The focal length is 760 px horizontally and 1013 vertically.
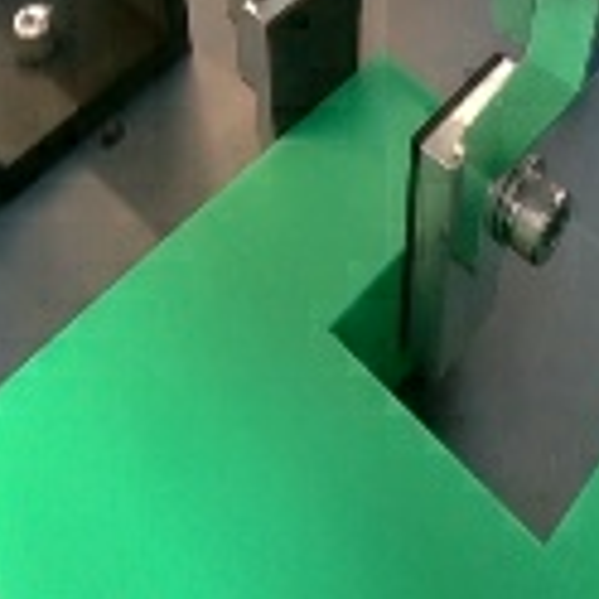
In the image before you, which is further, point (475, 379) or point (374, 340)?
point (475, 379)

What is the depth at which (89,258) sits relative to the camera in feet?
0.572

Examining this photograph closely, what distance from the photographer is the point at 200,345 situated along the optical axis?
0.119 m

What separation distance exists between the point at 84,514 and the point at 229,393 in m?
0.024

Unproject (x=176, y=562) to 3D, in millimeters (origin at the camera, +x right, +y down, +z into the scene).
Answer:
(-17, 27, 101)

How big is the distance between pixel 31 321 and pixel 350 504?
9.2 centimetres

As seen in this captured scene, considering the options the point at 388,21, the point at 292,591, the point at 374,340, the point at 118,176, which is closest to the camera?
the point at 292,591

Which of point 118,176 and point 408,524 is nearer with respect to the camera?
point 408,524

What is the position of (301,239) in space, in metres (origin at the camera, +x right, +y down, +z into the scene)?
(0.001, -0.007, 0.128)

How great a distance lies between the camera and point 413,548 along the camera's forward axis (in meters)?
0.100

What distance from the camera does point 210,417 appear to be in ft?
0.366

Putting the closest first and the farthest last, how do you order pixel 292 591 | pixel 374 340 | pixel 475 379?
pixel 292 591 → pixel 374 340 → pixel 475 379

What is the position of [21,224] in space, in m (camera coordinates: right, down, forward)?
(-0.064, -0.013, 0.180)

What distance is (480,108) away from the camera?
114mm

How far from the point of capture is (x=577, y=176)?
0.605 feet

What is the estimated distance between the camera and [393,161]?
13.6cm

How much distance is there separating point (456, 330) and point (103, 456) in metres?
0.062

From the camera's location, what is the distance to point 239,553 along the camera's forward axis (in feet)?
0.332

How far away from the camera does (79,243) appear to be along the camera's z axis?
177 millimetres

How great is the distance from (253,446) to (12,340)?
7.8 cm

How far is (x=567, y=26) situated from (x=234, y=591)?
7.1 centimetres

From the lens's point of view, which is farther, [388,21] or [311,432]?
[388,21]

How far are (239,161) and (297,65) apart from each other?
54mm
